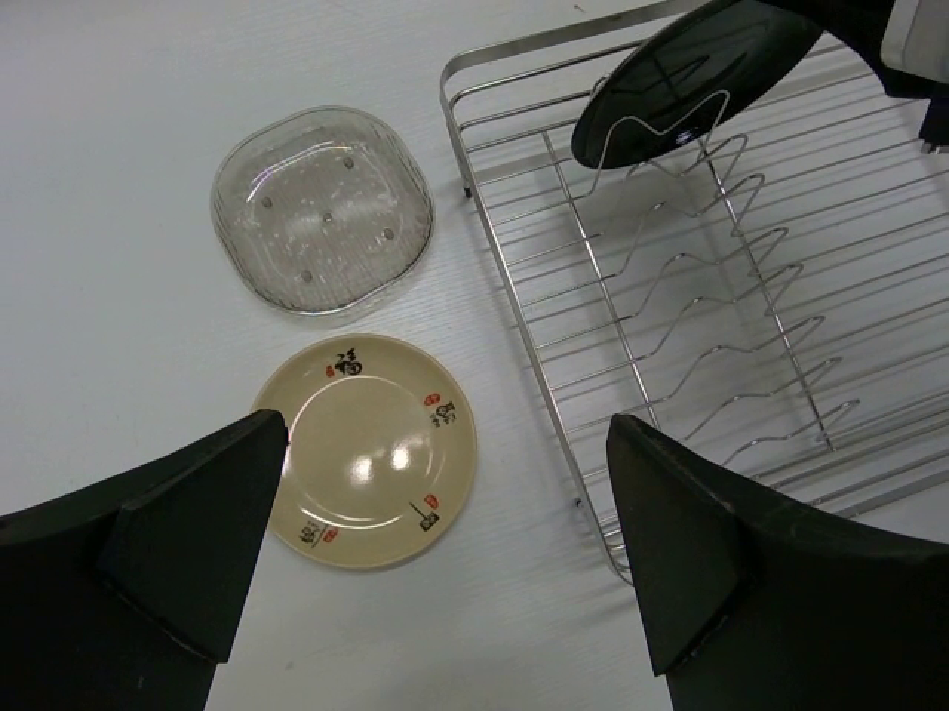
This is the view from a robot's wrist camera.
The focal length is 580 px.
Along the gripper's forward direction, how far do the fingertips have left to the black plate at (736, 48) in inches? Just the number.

9.7

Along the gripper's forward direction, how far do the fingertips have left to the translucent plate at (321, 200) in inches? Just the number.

10.7

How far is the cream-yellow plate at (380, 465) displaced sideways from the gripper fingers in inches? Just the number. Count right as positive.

-2.0

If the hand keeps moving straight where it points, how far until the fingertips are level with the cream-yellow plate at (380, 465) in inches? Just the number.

4.3

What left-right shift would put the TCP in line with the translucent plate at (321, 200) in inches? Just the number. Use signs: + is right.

-3.9

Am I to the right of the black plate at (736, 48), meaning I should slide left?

nope

